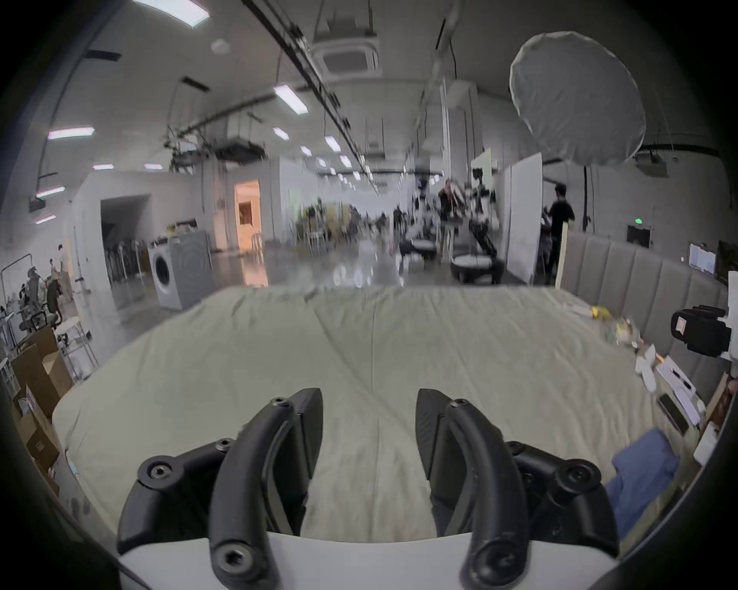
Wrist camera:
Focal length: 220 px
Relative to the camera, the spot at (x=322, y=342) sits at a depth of 580 mm.
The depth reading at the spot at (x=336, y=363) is 494 mm.
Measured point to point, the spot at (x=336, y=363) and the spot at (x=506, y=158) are 7488 mm apart.
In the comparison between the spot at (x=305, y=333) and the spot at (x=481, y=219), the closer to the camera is the spot at (x=305, y=333).
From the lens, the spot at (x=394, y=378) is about 443 mm away.
